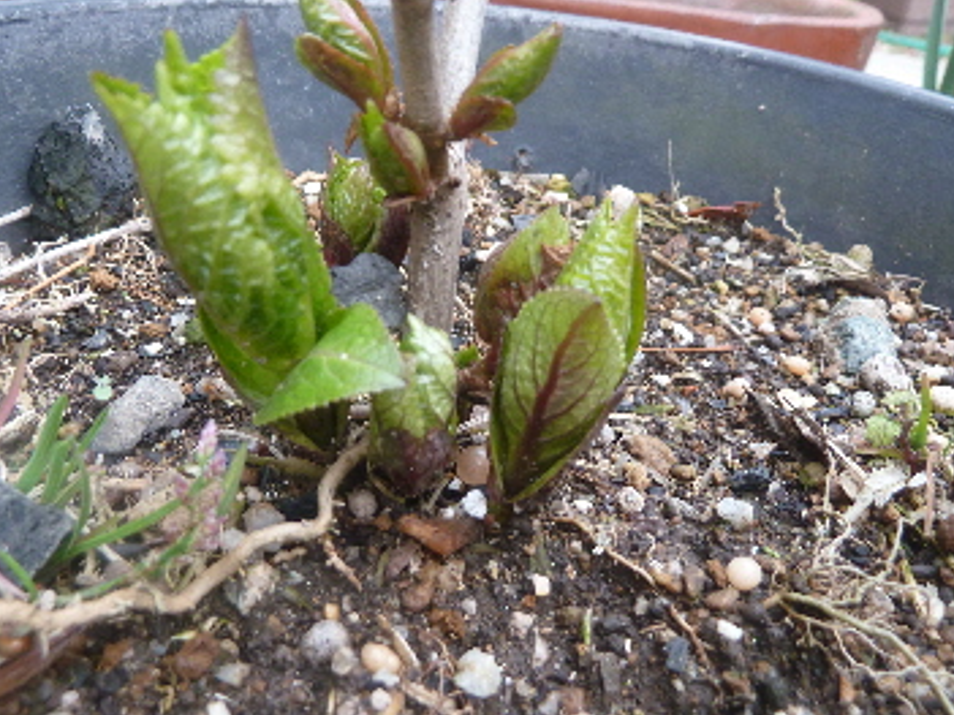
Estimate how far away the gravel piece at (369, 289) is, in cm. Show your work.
Opposite edges: (387, 259), (387, 328)
Real span: about 2.2 cm
Span in the image = 328 - 259 = 69 px
Focal length: about 790 px
Depth = focal length * real span / span in the image = 790 * 2.2 / 69 = 25.2 cm
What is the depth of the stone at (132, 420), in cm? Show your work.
Opposite edges: (94, 451), (176, 381)
Real span: about 2.9 cm
Span in the image = sqrt((176 - 94)^2 + (451 - 381)^2) = 108 px
Depth = focal length * real span / span in the image = 790 * 2.9 / 108 = 21.2 cm
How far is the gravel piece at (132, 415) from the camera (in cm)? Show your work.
Opposite edges: (93, 451), (177, 381)
Real span: about 2.9 cm
Span in the image = sqrt((177 - 93)^2 + (451 - 381)^2) = 109 px
Depth = focal length * real span / span in the image = 790 * 2.9 / 109 = 21.0 cm
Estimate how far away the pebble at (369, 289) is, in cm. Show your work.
Opposite edges: (387, 259), (387, 328)
Real span: about 2.2 cm
Span in the image = 328 - 259 = 69 px
Depth = focal length * real span / span in the image = 790 * 2.2 / 69 = 25.2 cm
